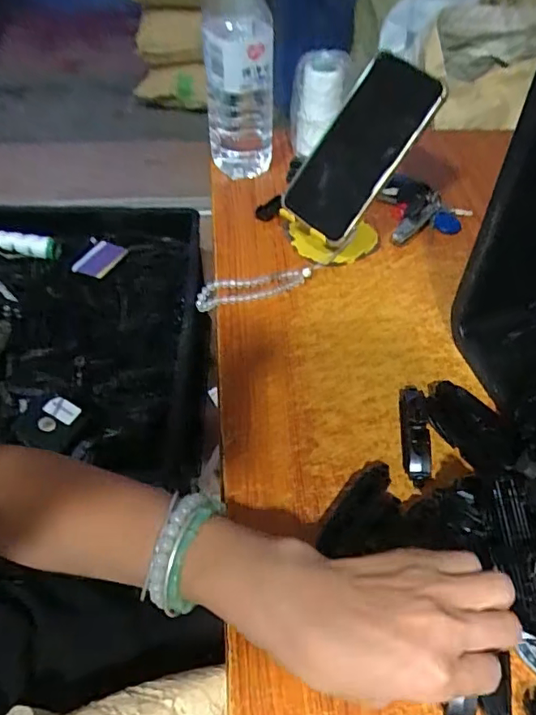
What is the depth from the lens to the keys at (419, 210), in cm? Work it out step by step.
Opposite edges: (378, 196), (471, 214)
Actual span across the line of sight ≈ 10.5 cm
Span in pixels = √((471 - 378)² + (214 - 196)²) = 95 px
Focal length ≈ 530 px
Depth = focal length × actual span / span in pixels = 530 × 10.5 / 95 = 58.6 cm
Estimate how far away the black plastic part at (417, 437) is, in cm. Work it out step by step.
Opposite edges: (412, 386), (419, 488)
Actual span across the line of sight ≈ 7.7 cm
Span in pixels = √((419 - 412)² + (488 - 386)²) = 102 px
Depth = focal length × actual span / span in pixels = 530 × 7.7 / 102 = 40.0 cm
